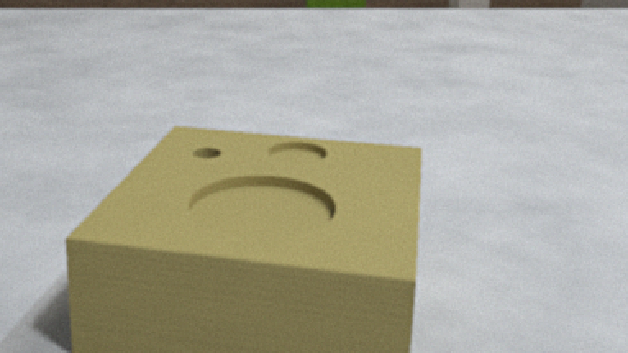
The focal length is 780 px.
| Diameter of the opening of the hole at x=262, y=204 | 5.3 centimeters |
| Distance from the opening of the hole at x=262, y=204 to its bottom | 0.4 centimeters |
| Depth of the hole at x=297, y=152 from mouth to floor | 0.4 centimeters |
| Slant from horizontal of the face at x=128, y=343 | 90° |
